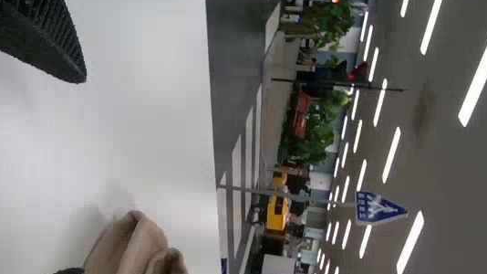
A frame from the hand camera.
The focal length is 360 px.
For the blue sign at x=374, y=210, is its width over 0.7 m?
=> No.
